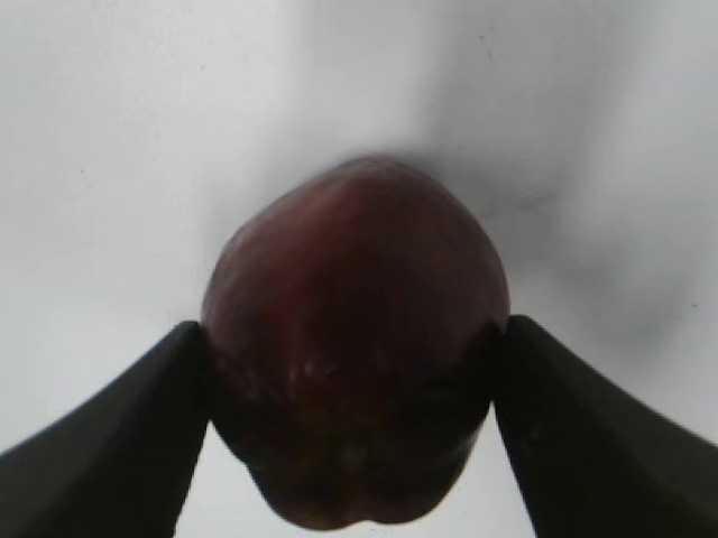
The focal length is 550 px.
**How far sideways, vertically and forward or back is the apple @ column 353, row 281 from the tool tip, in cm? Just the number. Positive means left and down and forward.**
(0.1, -2.7, -1.3)

